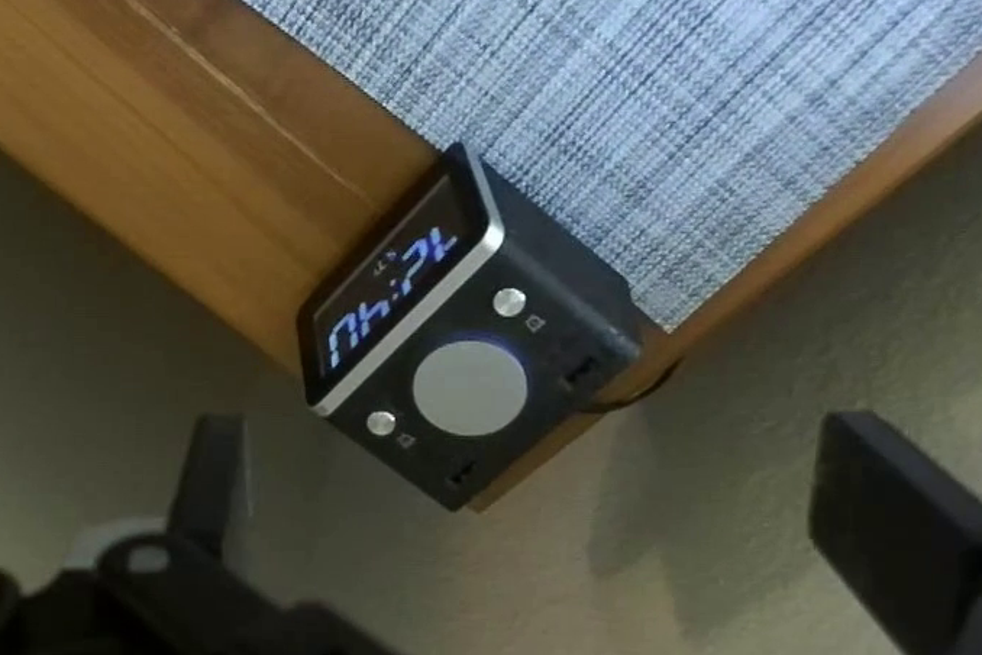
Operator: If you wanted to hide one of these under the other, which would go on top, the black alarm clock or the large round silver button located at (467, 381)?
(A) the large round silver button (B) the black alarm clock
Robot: B
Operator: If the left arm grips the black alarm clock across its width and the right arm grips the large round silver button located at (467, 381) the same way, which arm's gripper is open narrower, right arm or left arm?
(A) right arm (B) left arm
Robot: A
